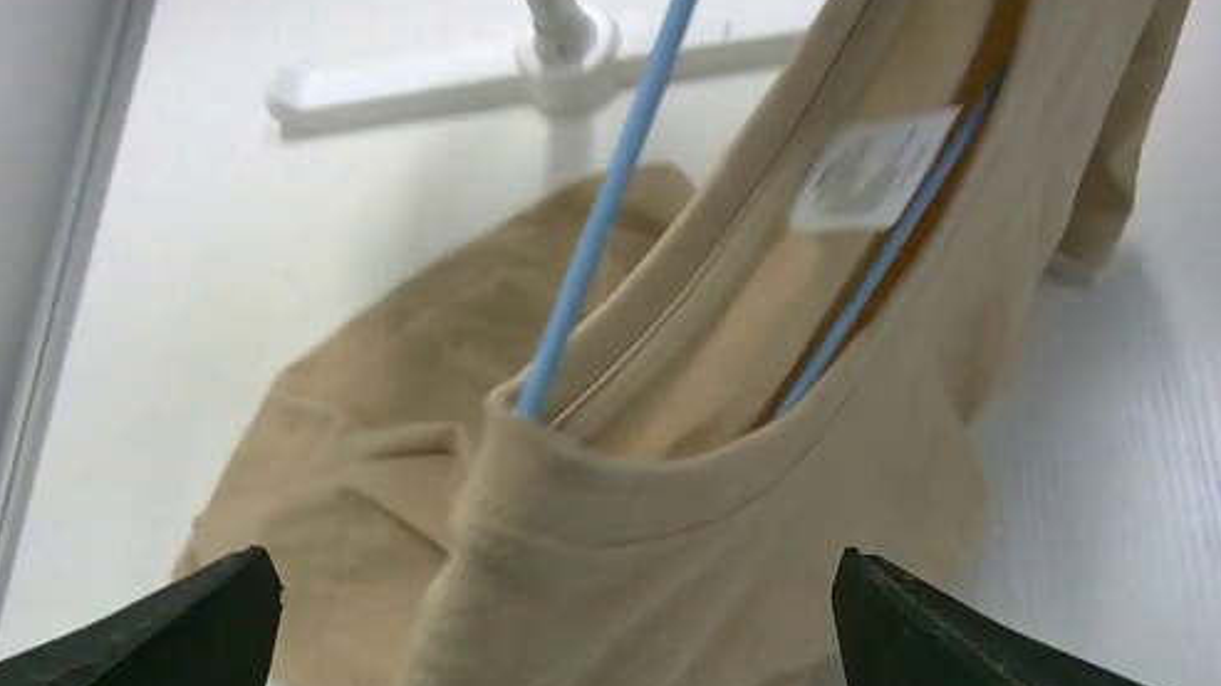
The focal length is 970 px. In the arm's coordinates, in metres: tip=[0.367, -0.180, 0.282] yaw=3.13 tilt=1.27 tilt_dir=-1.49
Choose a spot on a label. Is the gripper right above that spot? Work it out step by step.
Label: at (870, 169)
Spot straight below the gripper: (658, 662)
Offset right in the picture ≈ 0.057 m
Offset up in the picture ≈ 0.096 m
Picture right, in the arm's axes = (cos(yaw), sin(yaw)) = (cos(3.13), sin(3.13)) = (-1.000, 0.012)
Picture up, in the arm's axes = (-sin(yaw), cos(yaw)) = (-0.012, -1.000)
Move = offset right * picture right + offset up * picture up = 0.057 * (-1.000, 0.012) + 0.096 * (-0.012, -1.000) = (-0.058, -0.095) m
New position = tip + move = (0.367, -0.180) + (-0.058, -0.095) = (0.309, -0.275) m
Distance to move = sqrt((-0.058)^2 + (-0.095)^2) = 0.111 m
Lined up (within 0.02 m)? 0.111 >= 0.02, so no
